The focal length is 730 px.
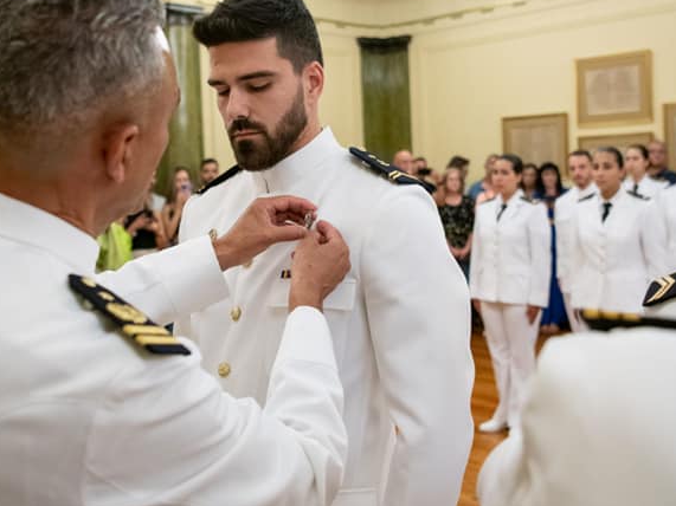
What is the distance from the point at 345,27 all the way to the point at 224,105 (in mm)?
9266

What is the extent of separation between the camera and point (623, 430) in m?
0.57

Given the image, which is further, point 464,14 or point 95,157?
point 464,14

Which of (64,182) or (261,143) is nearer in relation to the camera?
(64,182)

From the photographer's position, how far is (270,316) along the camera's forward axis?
161 centimetres

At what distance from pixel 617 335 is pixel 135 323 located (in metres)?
0.56

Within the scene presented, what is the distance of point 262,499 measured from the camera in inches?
37.0

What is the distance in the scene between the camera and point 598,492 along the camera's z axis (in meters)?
0.59

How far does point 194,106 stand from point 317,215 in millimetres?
7243

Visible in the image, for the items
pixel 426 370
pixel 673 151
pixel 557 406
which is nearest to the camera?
pixel 557 406

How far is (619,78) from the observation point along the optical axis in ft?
28.9

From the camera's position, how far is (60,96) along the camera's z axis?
35.5 inches

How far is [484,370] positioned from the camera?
6.45 m

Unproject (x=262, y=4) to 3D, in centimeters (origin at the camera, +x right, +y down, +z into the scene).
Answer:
(-17, -56, 161)

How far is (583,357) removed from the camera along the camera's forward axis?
0.61 m

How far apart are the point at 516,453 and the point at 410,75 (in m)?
10.5

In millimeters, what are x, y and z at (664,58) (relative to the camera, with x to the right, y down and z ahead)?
(3788, -2266, 8492)

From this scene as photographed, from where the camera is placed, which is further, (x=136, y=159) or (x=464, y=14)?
(x=464, y=14)

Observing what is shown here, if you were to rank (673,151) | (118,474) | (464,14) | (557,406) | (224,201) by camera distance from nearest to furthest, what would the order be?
(557,406), (118,474), (224,201), (673,151), (464,14)

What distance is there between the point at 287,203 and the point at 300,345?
0.44 m

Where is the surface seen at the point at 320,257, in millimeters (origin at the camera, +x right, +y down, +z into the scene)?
(-35, 7, 1431)

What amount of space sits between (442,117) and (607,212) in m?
5.43

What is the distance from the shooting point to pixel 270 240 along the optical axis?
5.02 ft
